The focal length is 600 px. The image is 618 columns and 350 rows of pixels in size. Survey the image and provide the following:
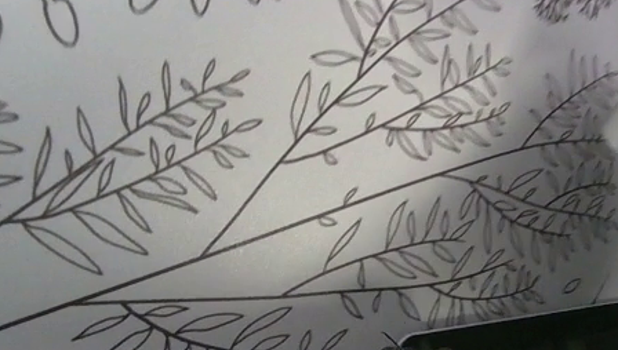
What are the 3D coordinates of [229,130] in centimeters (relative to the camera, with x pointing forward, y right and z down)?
(8.2, -1.0, -0.6)

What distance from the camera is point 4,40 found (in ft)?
0.229

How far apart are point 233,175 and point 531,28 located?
6.3 cm

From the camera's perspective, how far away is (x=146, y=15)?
76 millimetres

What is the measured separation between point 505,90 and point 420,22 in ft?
0.074

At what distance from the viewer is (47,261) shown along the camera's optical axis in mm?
74

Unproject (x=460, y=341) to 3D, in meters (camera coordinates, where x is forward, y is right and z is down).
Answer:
(0.105, 0.027, 0.030)

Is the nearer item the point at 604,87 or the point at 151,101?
the point at 151,101

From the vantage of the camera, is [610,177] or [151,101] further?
[610,177]

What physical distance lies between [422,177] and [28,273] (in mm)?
57

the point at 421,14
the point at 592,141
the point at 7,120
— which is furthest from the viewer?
the point at 592,141

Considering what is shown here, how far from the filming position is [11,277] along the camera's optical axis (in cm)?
7.3

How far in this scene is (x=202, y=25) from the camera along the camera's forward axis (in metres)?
0.079

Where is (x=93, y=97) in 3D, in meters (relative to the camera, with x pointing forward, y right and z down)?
(0.074, -0.025, -0.009)

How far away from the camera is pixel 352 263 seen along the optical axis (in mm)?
94

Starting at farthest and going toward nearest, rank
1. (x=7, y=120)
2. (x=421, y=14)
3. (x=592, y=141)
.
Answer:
(x=592, y=141) > (x=421, y=14) > (x=7, y=120)

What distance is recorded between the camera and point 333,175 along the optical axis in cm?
9.0

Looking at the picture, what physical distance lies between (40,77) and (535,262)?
9.0 centimetres

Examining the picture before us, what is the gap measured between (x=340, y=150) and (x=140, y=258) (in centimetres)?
3.1

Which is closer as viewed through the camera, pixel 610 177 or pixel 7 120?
pixel 7 120

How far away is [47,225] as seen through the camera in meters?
0.074

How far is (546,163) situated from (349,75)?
0.159 ft

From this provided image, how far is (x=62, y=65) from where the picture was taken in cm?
7.3
